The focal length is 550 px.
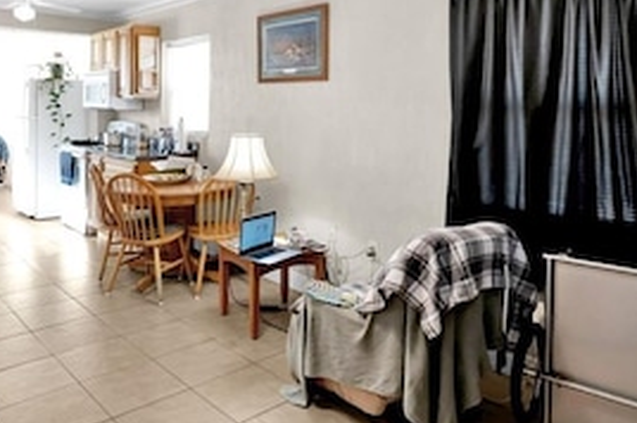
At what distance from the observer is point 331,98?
3791 millimetres

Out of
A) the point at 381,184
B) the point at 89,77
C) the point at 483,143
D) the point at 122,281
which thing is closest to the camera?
the point at 483,143

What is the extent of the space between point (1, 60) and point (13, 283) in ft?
18.0

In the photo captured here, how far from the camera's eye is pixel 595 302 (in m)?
2.32

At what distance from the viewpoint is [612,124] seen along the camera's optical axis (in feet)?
8.32

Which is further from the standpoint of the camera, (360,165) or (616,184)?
(360,165)

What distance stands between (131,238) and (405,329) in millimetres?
2486

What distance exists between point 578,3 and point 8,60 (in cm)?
843

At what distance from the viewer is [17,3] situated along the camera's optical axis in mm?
4697

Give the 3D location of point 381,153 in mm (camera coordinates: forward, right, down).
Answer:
(3544, 381, -414)

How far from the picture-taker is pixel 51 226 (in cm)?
628

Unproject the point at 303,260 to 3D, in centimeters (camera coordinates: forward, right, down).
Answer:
(353, -12, 26)

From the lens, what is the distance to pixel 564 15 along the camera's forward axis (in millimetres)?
2585

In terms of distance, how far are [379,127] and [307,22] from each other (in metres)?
1.01

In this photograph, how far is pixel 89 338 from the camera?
3.36 m

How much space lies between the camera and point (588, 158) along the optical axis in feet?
8.67

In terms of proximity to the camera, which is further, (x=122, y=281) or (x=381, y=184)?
(x=122, y=281)

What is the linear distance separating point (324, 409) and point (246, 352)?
0.68m

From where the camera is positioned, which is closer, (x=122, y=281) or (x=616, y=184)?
(x=616, y=184)

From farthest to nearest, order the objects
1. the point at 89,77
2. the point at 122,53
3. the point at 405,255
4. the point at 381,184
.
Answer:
the point at 89,77 > the point at 122,53 > the point at 381,184 > the point at 405,255

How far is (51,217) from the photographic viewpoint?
6.67 meters

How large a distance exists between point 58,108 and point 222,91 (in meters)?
2.91

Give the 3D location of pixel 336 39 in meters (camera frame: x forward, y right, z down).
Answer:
(3.68, 0.11, -1.23)
